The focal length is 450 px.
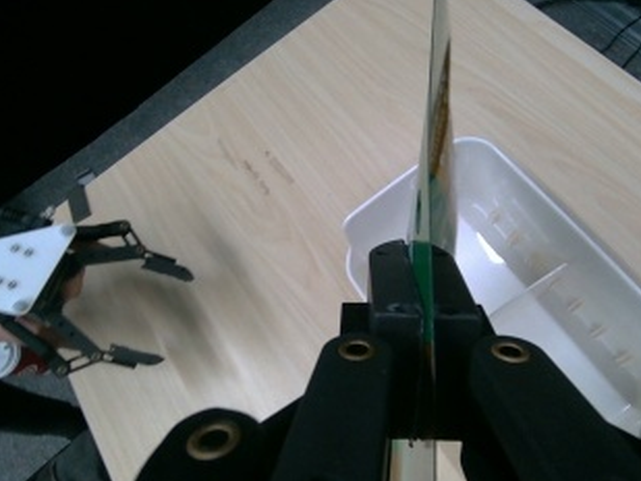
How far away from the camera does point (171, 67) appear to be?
4.174 feet

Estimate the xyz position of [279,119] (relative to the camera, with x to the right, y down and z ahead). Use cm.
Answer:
(-4.4, -13.1, 49.4)

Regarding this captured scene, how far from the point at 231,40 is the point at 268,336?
1193 millimetres

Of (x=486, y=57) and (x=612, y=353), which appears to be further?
(x=486, y=57)

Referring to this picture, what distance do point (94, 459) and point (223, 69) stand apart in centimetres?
111.2

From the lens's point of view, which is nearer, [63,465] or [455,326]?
[455,326]

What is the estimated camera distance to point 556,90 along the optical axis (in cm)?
41.6

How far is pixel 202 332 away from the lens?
43.6 centimetres

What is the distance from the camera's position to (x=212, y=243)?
1.529 ft

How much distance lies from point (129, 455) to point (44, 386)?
40.17 inches

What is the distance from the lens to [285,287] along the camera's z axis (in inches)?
16.82

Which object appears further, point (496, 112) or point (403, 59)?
point (403, 59)

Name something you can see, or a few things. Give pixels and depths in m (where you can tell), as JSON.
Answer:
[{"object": "tray", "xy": [588, 295], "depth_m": 0.323}, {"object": "packet", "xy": [438, 150]}]

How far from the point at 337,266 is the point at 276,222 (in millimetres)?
79

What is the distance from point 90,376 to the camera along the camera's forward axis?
0.454 meters

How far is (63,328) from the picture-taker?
346 millimetres

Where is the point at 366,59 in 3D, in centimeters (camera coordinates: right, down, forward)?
(5.0, -19.8, 48.9)

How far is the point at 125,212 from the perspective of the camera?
510 mm
